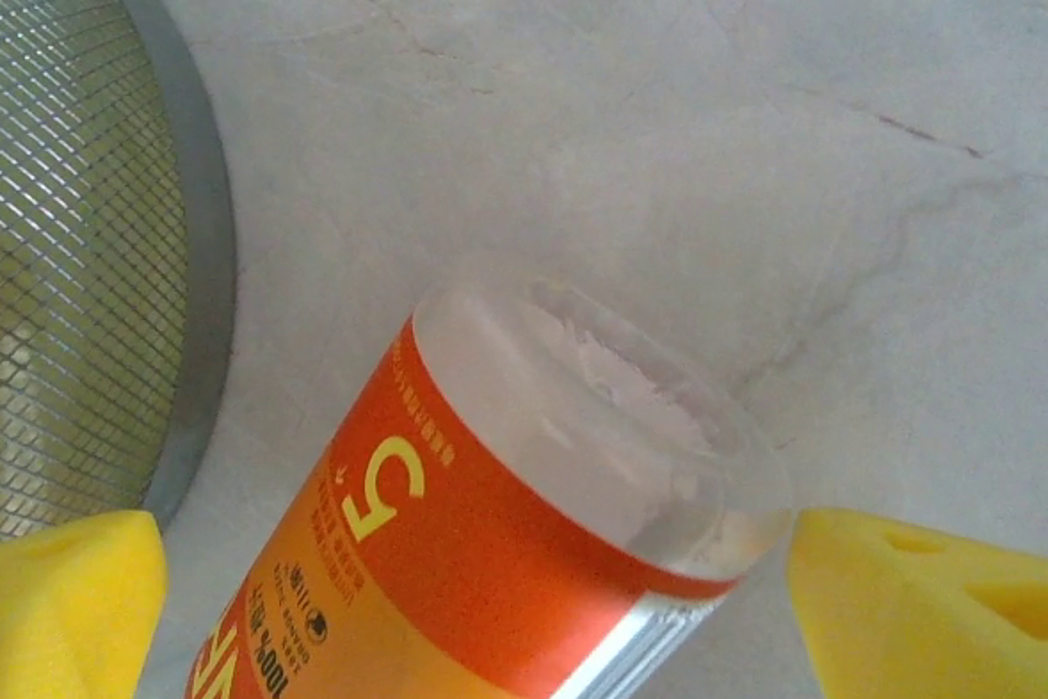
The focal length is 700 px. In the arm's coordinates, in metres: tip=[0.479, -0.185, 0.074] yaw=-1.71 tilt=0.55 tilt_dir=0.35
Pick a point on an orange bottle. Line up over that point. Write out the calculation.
Orange bottle: at (445, 514)
Going straight down, the gripper lands at: (474, 547)
Error right in the picture: about -0.001 m
Error up in the picture: about 0.007 m
Picture right, in the arm's axes = (cos(yaw), sin(yaw)) = (cos(-1.71), sin(-1.71)) = (-0.139, -0.990)
Picture up, in the arm's axes = (-sin(yaw), cos(yaw)) = (0.990, -0.139)
Move = error right * picture right + error up * picture up = -0.001 * (-0.139, -0.990) + 0.007 * (0.990, -0.139) = (0.007, 0.000) m
Target = tip + move = (0.479, -0.185) + (0.007, 0.000) = (0.486, -0.185) m
Length of the move = sqrt(0.007^2 + 0.000^2) = 0.007 m
Already lined up (within 0.02 m)? 0.007 < 0.02, so yes
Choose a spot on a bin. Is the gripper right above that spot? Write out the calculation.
Bin: at (34, 210)
Going straight down, the gripper lands at: (474, 547)
Error right in the picture: about -0.070 m
Error up in the picture: about 0.047 m
Picture right, in the arm's axes = (cos(yaw), sin(yaw)) = (cos(-1.71), sin(-1.71)) = (-0.139, -0.990)
Picture up, in the arm's axes = (-sin(yaw), cos(yaw)) = (0.990, -0.139)
Move = error right * picture right + error up * picture up = -0.070 * (-0.139, -0.990) + 0.047 * (0.990, -0.139) = (0.056, 0.063) m
Target = tip + move = (0.479, -0.185) + (0.056, 0.063) = (0.535, -0.122) m
Length of the move = sqrt(0.056^2 + 0.063^2) = 0.084 m
Lined up (within 0.02 m)? 0.084 >= 0.02, so no
